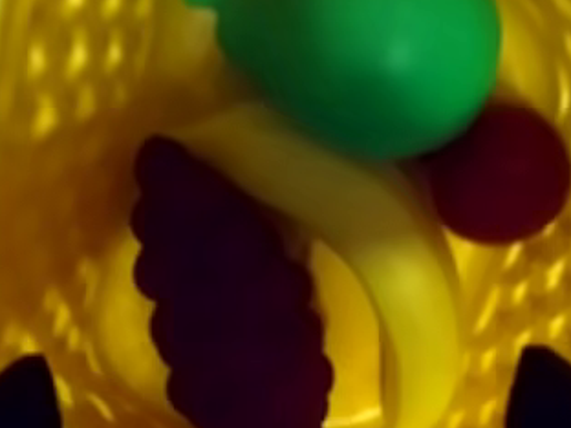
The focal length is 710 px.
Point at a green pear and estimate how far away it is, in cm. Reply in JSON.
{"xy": [374, 35], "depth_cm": 16.5}
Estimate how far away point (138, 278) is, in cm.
21.3
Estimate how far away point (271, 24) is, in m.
0.181
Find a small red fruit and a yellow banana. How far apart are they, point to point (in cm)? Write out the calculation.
Small red fruit: pixel (500, 172), depth ≈ 20.2 cm
Yellow banana: pixel (383, 258), depth ≈ 21.6 cm
Difference in the image plane ≈ 4.2 cm
Depth difference = 21.6 - 20.2 = 1.4 cm
Distance = √(difference in the image plane² + depth difference²) = √(4.2² + 1.4²) = 4.4 cm
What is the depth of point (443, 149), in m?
0.209
